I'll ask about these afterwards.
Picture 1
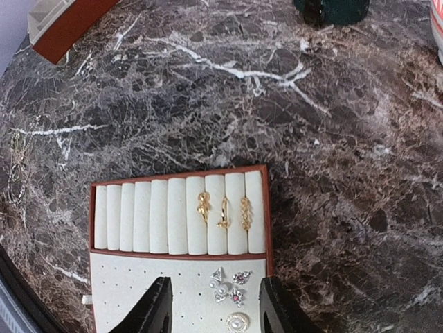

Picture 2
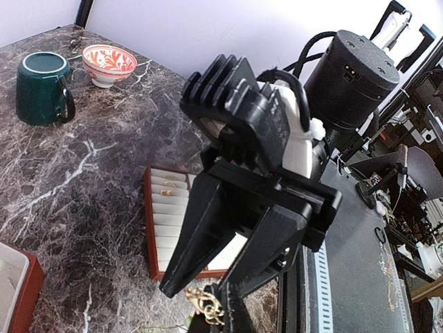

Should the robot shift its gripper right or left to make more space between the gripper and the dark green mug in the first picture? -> left
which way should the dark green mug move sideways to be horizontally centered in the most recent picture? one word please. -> right
